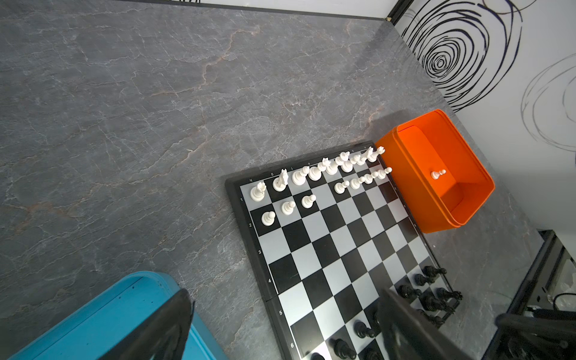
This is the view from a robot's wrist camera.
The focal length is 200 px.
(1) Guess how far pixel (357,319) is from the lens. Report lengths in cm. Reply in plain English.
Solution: 24.8 cm or so.
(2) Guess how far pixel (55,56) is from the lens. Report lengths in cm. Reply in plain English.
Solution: 25.1 cm or so.
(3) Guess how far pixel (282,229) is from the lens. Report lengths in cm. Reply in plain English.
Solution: 25.5 cm or so.
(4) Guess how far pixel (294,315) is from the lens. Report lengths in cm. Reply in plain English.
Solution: 22.5 cm or so.
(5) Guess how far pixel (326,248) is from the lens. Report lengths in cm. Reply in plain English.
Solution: 26.8 cm or so.
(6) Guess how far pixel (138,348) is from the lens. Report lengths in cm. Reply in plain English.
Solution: 6.2 cm or so.
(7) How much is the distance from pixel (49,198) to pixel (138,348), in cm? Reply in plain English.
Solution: About 24.0 cm.
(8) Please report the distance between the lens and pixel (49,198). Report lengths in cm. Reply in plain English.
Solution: Looks like 20.1 cm.
